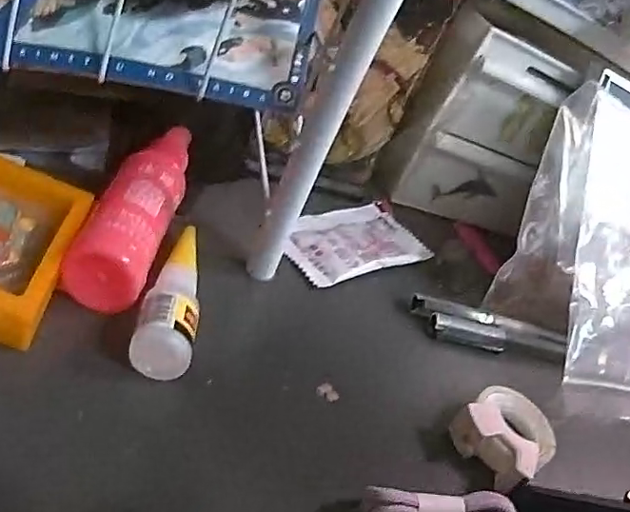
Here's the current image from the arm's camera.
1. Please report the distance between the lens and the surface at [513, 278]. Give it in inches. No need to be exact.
12 inches
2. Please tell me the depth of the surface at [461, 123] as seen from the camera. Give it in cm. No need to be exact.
32 centimeters
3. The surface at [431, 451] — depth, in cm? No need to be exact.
22 centimeters
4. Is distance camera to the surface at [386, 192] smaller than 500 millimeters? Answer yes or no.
Yes
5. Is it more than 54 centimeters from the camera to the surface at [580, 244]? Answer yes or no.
No
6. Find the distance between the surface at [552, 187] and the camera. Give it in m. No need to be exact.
0.28 meters
